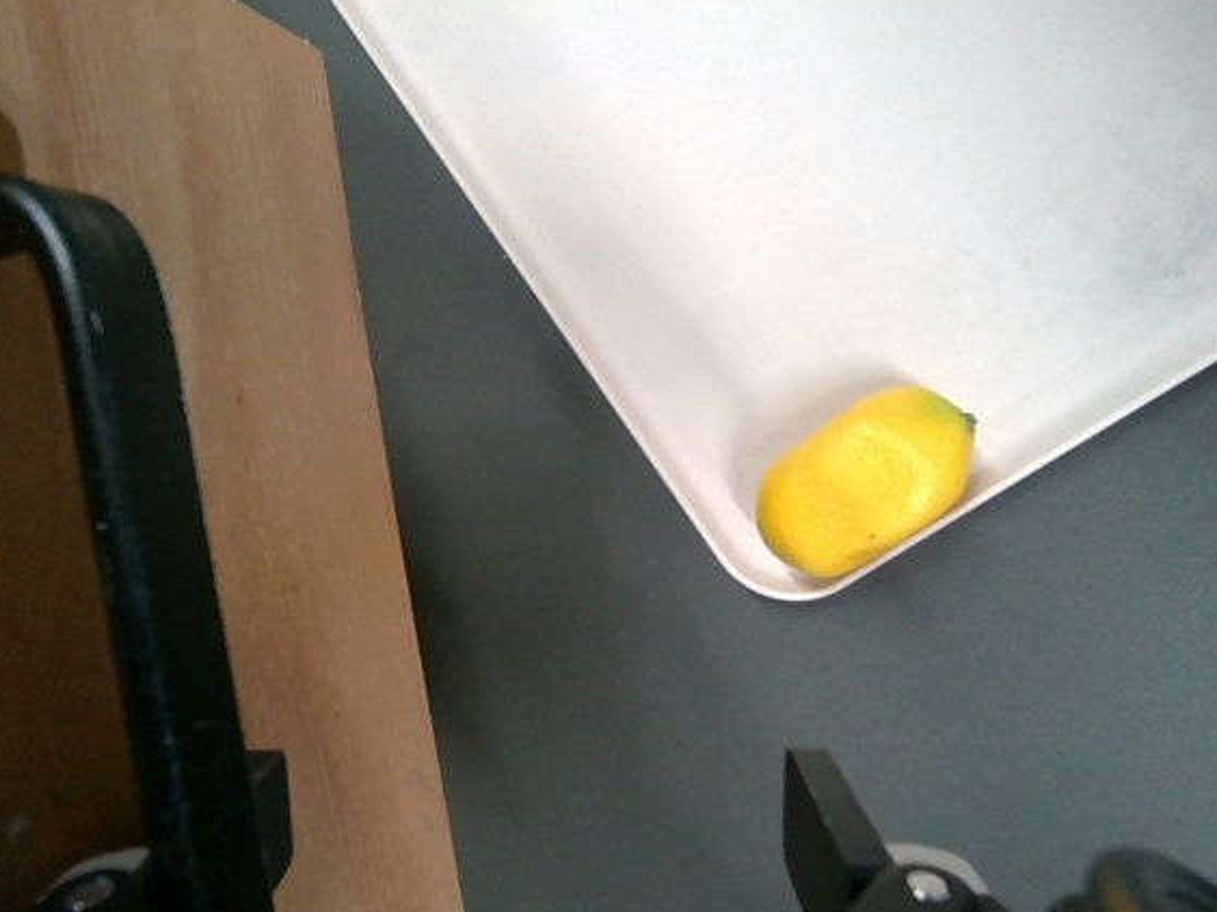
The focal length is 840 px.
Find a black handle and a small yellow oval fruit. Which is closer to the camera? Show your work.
Black handle: at (210, 887), depth ≈ 10.9 cm
Small yellow oval fruit: at (883, 467), depth ≈ 28.0 cm
Comparison: 10.9 < 28.0
Answer: black handle
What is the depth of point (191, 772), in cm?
10.3
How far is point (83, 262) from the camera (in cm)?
10.1
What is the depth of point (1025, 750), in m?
0.317
